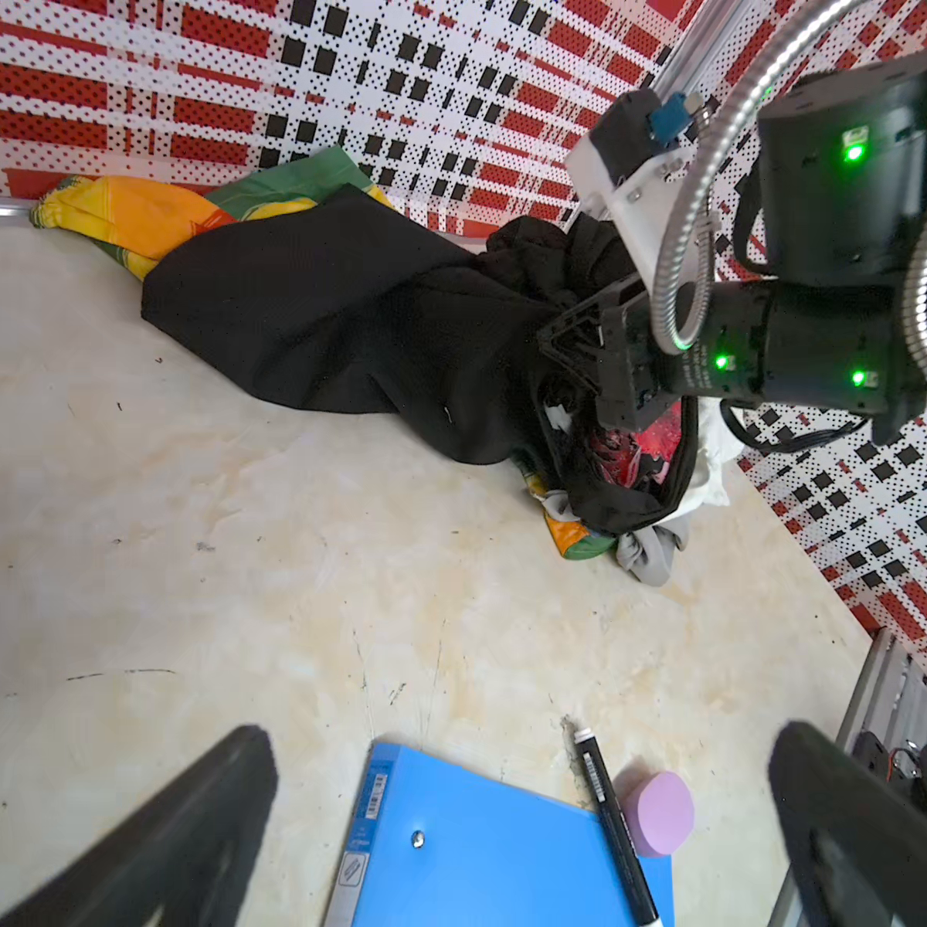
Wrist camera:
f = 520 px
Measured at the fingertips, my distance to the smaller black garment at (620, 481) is 13.8 inches.
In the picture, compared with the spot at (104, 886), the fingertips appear higher.
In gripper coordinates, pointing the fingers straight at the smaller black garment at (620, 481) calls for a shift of 3.4 inches right and 4.8 inches down.
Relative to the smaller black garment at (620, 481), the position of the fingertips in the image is lower.
